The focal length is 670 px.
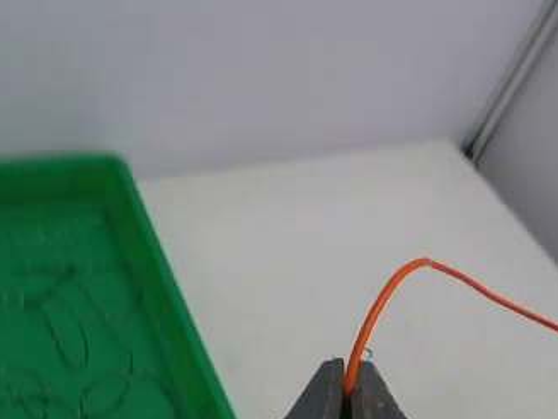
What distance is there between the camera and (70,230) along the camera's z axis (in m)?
0.720

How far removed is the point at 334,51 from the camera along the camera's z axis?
2.680 feet

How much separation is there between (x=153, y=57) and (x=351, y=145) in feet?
1.143

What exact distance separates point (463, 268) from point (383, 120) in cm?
24.2

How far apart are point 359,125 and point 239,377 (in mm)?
432

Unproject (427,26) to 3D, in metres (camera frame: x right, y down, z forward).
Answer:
(0.183, -0.227, 0.857)

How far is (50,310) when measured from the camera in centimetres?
64.6

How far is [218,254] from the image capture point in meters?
0.755

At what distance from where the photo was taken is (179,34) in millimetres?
700

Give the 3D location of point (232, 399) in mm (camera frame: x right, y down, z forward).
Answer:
(-49, 182, 627)

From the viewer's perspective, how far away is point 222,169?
2.821ft

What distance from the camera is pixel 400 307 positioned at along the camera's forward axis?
0.769 metres

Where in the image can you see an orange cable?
(487, 293)

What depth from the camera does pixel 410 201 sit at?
3.005 feet

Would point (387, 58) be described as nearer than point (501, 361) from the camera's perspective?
No

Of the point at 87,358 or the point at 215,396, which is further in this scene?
the point at 87,358

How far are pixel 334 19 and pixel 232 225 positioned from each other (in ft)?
0.854

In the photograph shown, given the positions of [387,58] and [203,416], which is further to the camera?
[387,58]
